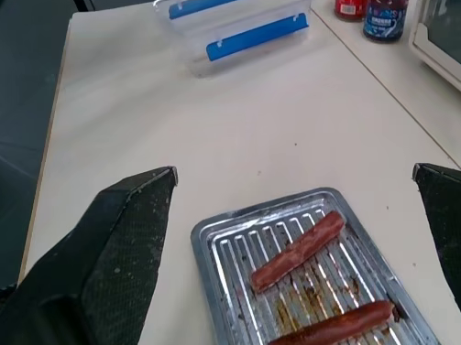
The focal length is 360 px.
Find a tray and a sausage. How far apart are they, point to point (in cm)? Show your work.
Tray: pixel (347, 275), depth ≈ 27.5 cm
Sausage: pixel (305, 247), depth ≈ 27.5 cm
Difference in the image plane ≈ 3.9 cm
Depth difference = 27.5 - 27.5 = 0.0 cm
Distance = √(difference in the image plane² + depth difference²) = √(3.9² + 0.0²) = 3.9 cm
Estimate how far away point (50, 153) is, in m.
0.376
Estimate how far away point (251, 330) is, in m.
0.249
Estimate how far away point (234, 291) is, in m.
0.266
